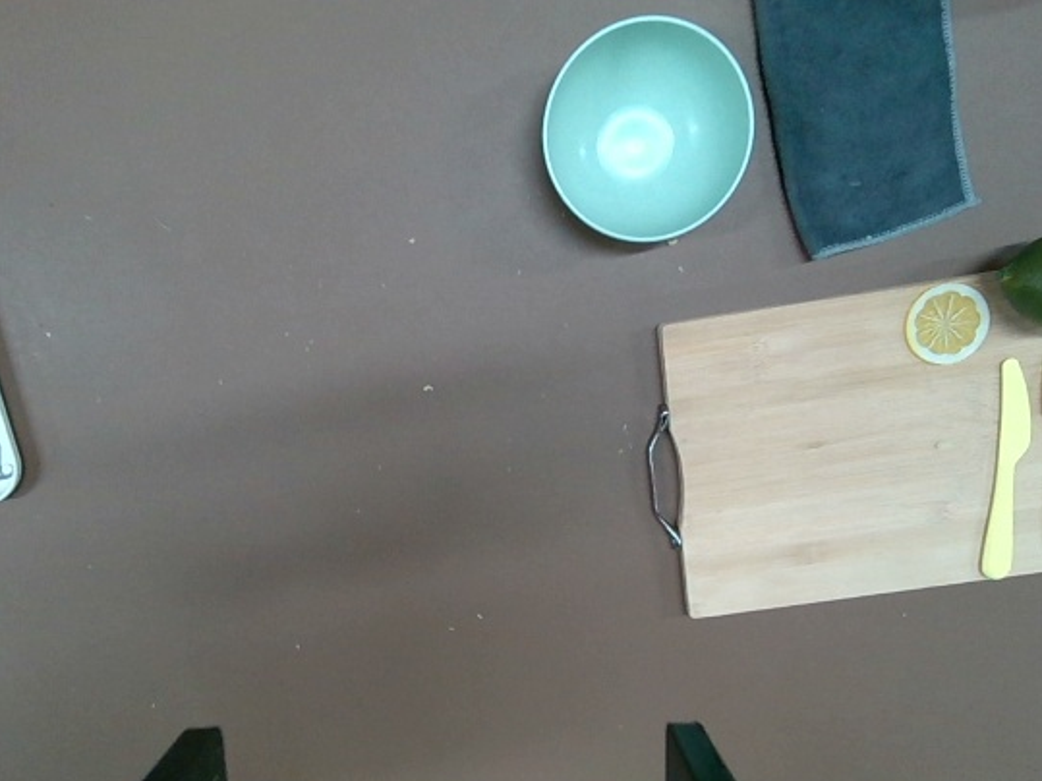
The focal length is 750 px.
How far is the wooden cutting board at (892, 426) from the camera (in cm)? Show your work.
Physical span ≈ 23.4 cm
Edge pixels: (875, 292), (914, 587)
Span in pixels = sqrt((914 - 875)^2 + (587 - 292)^2) = 298 px
Distance = focal length * physical span / span in pixels = 750 * 23.4 / 298 = 58.9 cm
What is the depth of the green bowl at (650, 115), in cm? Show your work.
Physical span ≈ 13.1 cm
Edge pixels: (544, 129), (752, 129)
Span in pixels = 752 - 544 = 208 px
Distance = focal length * physical span / span in pixels = 750 * 13.1 / 208 = 47.2 cm
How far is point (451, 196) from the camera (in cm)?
53.1
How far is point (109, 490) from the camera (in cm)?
59.4
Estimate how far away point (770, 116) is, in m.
0.514
